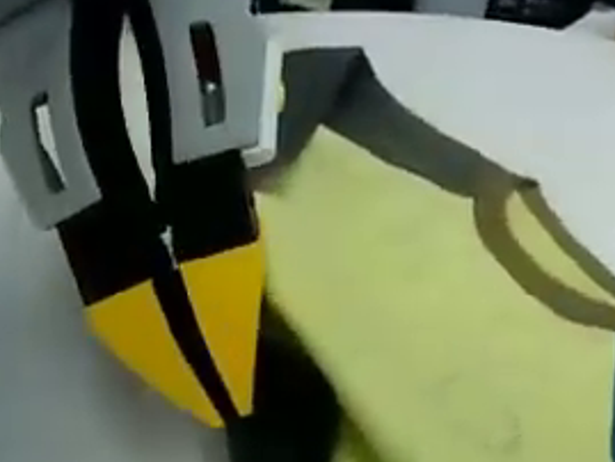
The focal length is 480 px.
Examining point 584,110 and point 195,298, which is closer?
point 195,298

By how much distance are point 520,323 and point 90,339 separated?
19.1cm

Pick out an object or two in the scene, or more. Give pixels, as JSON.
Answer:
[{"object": "yellow garment", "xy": [430, 373]}]

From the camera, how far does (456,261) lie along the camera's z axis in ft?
0.726

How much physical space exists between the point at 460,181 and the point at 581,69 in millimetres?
404

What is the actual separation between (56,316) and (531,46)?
0.625 m

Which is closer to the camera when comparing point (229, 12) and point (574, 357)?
point (229, 12)

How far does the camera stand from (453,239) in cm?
23.5

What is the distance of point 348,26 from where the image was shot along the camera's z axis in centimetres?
55.1

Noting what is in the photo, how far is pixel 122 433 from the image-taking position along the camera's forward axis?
0.163 m

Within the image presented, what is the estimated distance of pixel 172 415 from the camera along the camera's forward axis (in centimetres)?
17.0

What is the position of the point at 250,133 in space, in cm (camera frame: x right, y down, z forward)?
(-1.4, -2.3, 11.4)

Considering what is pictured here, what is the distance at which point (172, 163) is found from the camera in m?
0.114

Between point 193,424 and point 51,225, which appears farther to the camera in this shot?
point 193,424

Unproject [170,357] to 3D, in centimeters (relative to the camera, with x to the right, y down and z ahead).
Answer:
(-3.8, 3.2, 12.2)

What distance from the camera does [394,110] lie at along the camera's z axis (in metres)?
0.330

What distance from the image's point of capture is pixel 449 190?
27.1 cm

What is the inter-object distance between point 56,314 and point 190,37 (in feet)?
0.510
